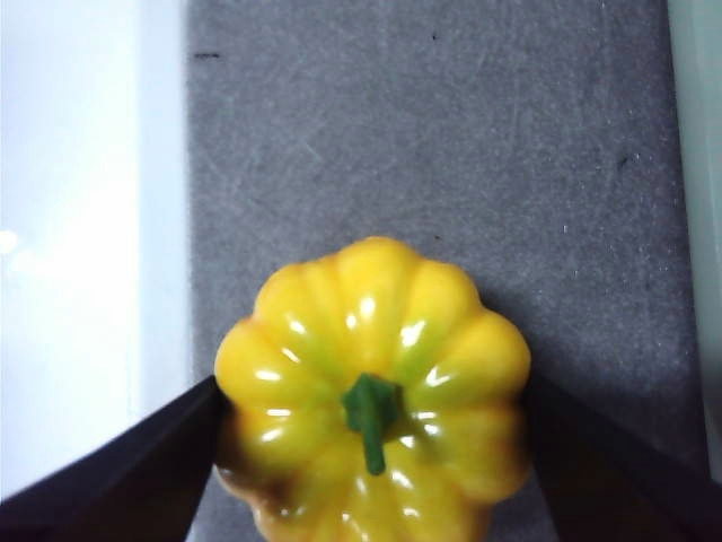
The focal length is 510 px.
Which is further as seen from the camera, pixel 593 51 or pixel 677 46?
pixel 593 51

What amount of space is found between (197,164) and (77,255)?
0.051m

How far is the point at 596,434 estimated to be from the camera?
0.090 metres

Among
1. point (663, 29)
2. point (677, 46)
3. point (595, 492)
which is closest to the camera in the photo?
point (595, 492)

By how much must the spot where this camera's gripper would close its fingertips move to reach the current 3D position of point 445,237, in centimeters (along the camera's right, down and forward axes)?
(2.3, -4.0, 3.9)

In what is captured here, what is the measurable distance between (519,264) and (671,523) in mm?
98

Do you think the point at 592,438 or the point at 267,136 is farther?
the point at 267,136

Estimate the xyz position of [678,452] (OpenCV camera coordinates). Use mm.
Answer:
(91, 54, 151)

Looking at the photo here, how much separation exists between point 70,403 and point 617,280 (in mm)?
180

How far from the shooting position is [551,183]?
161 mm

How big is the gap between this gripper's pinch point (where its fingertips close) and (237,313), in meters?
0.063

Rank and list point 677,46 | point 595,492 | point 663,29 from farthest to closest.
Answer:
1. point 663,29
2. point 677,46
3. point 595,492

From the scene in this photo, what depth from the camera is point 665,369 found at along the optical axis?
153 millimetres

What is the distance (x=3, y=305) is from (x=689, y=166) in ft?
0.704

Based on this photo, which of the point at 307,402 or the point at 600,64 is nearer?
the point at 307,402

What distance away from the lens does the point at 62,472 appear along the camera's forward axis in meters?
0.080

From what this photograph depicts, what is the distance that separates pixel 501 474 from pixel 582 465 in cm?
1.5

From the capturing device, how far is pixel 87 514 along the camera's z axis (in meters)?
0.072

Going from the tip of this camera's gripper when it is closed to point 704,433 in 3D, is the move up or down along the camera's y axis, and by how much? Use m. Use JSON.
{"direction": "down", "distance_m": 0.019}

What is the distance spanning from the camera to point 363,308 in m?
0.100

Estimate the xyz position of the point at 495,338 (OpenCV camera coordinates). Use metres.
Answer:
(0.025, 0.014, 0.102)

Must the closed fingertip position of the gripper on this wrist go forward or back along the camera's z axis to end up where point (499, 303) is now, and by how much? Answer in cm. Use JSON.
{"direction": "forward", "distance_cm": 3.6}

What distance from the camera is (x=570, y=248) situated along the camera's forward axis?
158 millimetres

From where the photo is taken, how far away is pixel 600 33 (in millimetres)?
163

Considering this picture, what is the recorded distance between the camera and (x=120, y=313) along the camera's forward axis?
0.557ft

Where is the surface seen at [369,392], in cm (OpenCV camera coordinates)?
(0.0, 2.2, 9.2)

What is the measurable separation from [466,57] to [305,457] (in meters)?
0.133
